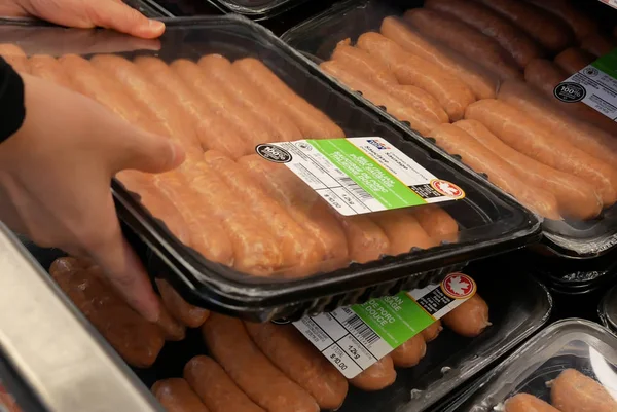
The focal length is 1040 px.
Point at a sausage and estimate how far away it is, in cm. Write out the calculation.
Location: (541, 175)
Endpoints: (458, 121), (599, 213)
Size in the image = √((599 - 458)² + (213 - 121)²) = 168 px
Physical size ≈ 12.6 cm
Distance = focal length · physical size / size in the image = 1040 · 12.6 / 168 = 78.0 cm
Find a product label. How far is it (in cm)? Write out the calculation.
Location: (360, 173)
Endpoints: (257, 150), (463, 195)
Size in the image = √((463 - 257)² + (195 - 150)²) = 211 px
Physical size ≈ 13.7 cm
Distance = focal length · physical size / size in the image = 1040 · 13.7 / 211 = 67.5 cm
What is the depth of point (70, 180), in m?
0.531
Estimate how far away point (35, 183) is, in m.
0.526
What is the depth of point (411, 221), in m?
0.676
